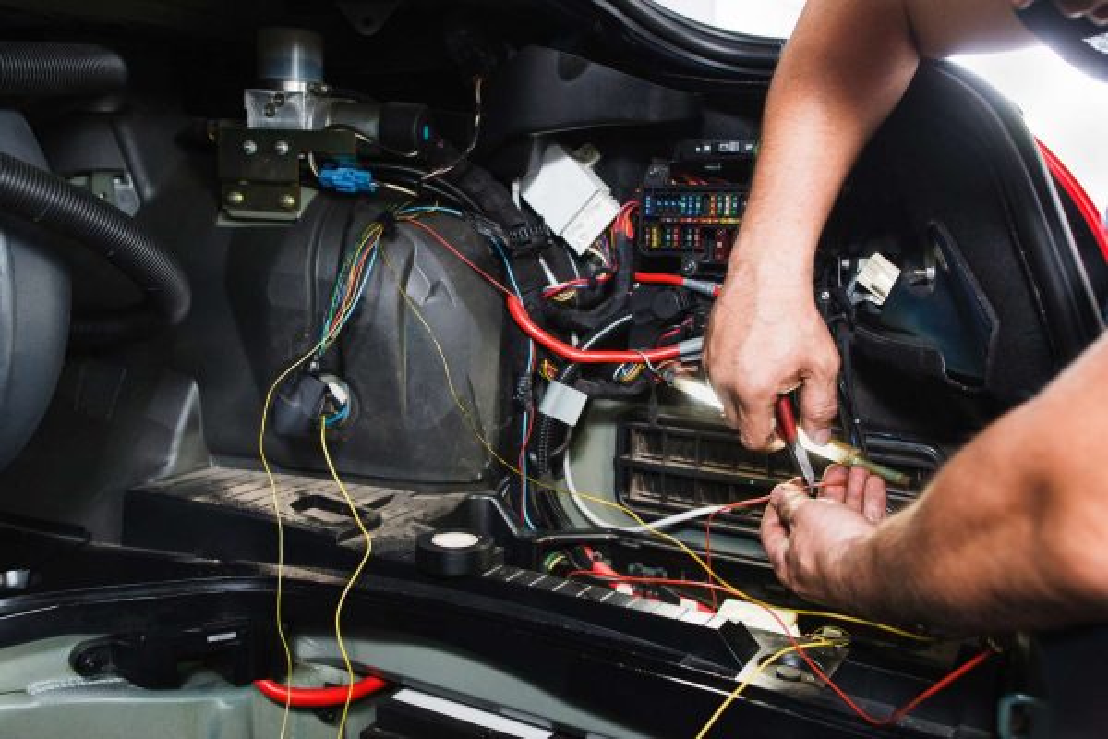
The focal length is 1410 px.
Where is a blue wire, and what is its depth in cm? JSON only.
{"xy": [519, 294], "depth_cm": 108.1}
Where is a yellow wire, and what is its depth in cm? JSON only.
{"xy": [617, 505], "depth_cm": 105.8}
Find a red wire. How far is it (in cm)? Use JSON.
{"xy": [804, 654], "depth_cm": 83.9}
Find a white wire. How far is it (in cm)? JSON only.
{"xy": [626, 529], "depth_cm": 104.5}
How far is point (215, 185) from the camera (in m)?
1.140
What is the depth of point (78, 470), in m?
1.085
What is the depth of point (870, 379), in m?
0.963
